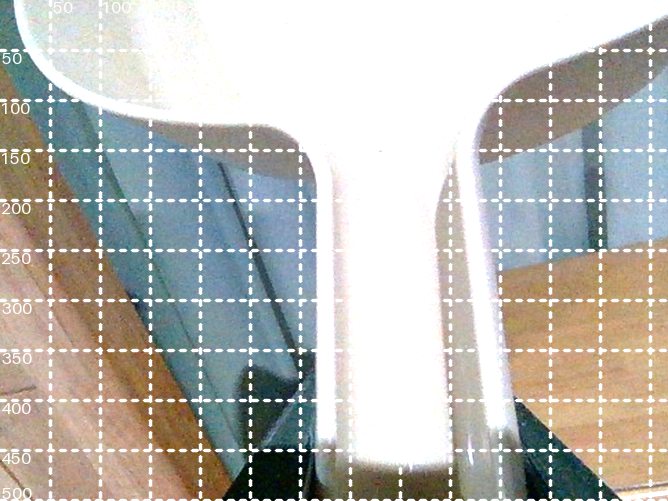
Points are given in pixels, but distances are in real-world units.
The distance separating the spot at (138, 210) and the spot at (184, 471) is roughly 44.4 cm.
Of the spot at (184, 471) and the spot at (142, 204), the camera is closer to the spot at (184, 471).
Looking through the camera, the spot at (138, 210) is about 78.4 cm away.
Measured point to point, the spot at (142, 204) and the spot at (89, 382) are 42.9 cm apart.
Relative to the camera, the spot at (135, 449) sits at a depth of 41.7 cm.
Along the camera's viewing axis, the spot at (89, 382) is 39.0 cm out.
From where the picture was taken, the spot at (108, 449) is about 41.9 cm away.
